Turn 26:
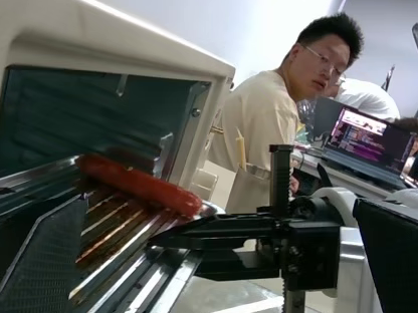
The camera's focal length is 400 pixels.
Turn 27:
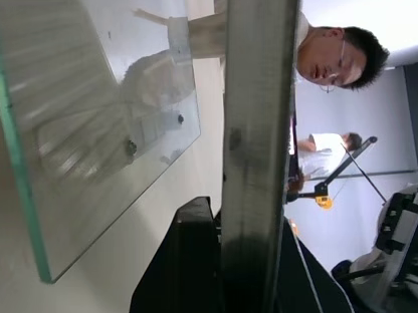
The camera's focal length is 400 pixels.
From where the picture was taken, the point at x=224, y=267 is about 6.1cm away.
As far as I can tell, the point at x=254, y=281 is 6.0cm from the camera.
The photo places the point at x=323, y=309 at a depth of 6.3cm.
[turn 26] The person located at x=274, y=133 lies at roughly 116.4cm from the camera.
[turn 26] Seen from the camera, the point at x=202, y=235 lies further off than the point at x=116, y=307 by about 6.9cm.
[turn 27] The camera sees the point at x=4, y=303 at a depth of 11.0cm.
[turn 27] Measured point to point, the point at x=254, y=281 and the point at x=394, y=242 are 23.9cm apart.
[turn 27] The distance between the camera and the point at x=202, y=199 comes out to 9.8cm.
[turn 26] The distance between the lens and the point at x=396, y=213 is 8.7cm.
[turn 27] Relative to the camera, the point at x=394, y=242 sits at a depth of 26.4cm.
